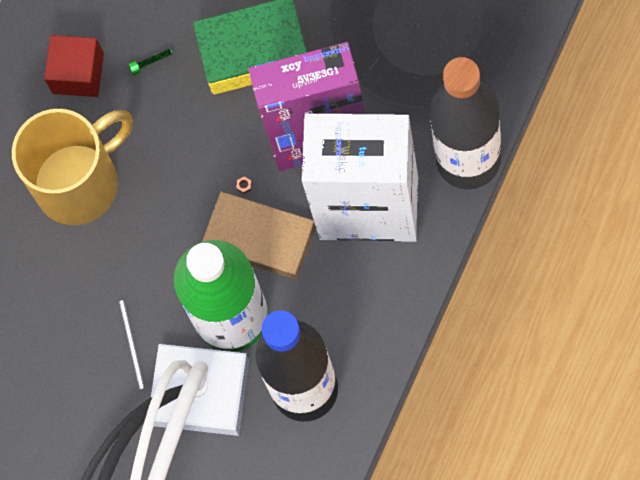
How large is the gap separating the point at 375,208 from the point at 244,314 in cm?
14.6

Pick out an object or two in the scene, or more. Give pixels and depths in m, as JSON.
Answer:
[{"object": "bottle", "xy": [296, 367], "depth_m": 2.089}, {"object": "mug", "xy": [69, 163], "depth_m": 2.326}]

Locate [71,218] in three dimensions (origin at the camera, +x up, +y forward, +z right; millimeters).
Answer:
(20, 2292, -227)

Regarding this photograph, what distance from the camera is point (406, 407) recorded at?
9.949 ft

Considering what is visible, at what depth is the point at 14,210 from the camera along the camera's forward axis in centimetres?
232.2

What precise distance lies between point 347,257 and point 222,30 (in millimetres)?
240

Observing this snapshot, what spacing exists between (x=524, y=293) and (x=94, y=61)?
0.90m

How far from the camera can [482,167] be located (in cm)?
223.8

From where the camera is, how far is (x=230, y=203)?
7.498ft

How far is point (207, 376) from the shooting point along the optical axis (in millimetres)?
2234

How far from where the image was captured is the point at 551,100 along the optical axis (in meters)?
3.12

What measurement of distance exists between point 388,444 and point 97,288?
2.645 feet

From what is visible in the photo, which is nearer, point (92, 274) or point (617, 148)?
point (92, 274)

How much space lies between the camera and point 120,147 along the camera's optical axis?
91.75 inches

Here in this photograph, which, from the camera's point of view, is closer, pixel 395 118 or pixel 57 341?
pixel 395 118

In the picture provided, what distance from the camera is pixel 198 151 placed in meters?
2.32

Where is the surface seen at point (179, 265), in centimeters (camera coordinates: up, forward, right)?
(-2.2, 214.8, -12.0)

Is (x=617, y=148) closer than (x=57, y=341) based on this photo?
No
